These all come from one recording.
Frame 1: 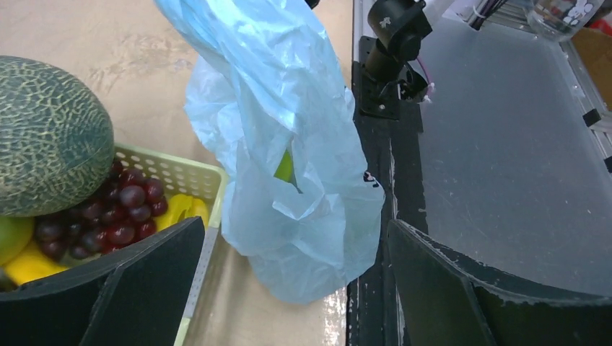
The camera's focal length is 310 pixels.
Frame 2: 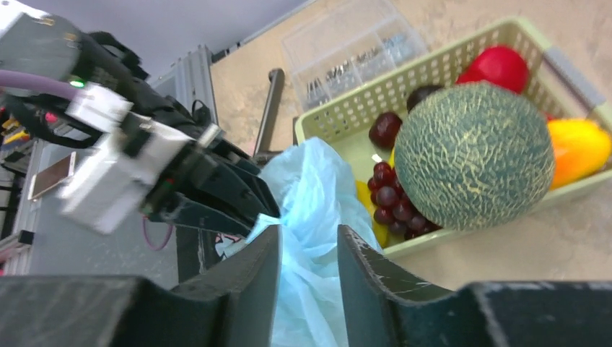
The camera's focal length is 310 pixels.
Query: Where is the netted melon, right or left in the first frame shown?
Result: left
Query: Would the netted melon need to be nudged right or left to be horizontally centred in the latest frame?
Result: left
